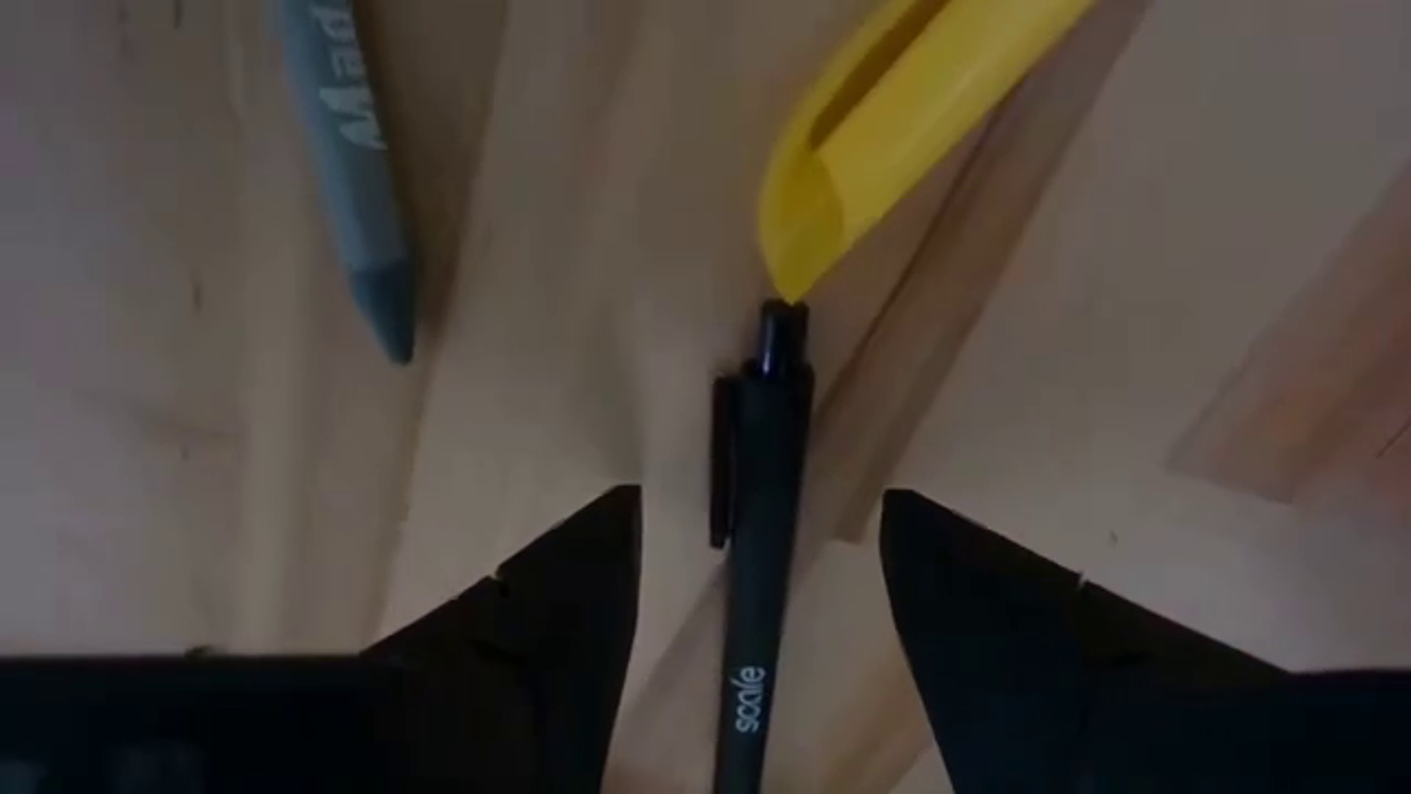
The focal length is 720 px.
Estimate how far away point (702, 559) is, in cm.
12.0
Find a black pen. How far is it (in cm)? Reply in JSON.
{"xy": [761, 395], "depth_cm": 9.8}
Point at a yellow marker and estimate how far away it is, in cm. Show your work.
Location: (929, 67)
Opposite edges: (840, 51), (943, 154)
Size in the image = sqrt((943 - 840)^2 + (154 - 51)^2) = 146 px
True size: about 1.6 cm
Distance = focal length * true size / size in the image = 720 * 1.6 / 146 = 7.9 cm
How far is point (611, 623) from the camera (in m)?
0.084
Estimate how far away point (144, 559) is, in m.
0.113
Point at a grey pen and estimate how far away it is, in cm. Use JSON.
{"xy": [320, 47], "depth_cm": 7.3}
